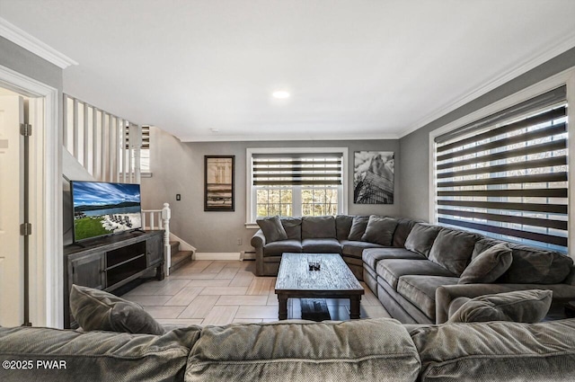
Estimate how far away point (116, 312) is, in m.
1.03
